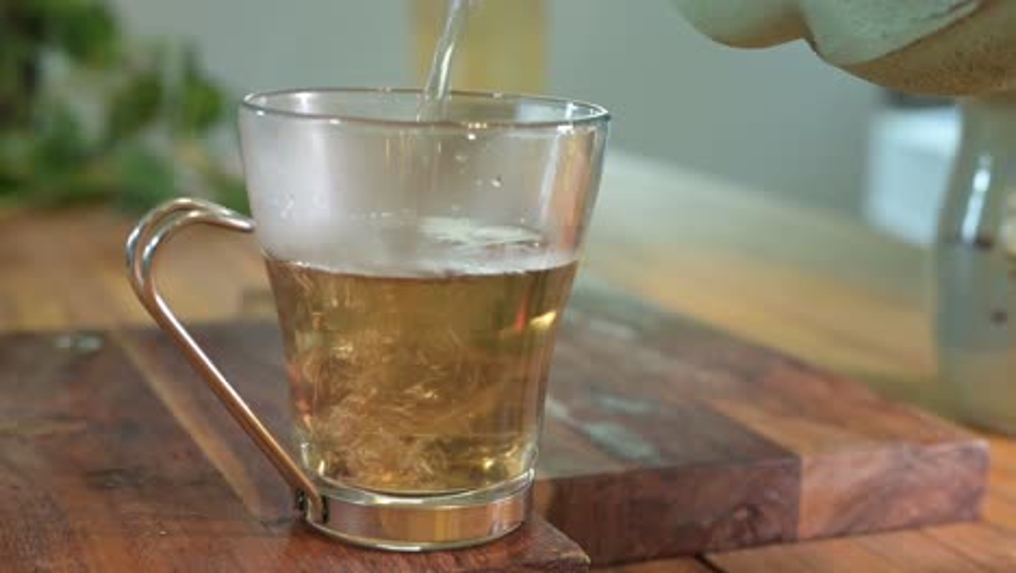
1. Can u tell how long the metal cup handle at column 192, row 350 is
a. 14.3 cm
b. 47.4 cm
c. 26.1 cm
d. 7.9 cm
d.
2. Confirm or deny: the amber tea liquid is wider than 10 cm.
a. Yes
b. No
b.
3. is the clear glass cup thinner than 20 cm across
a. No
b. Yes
b.
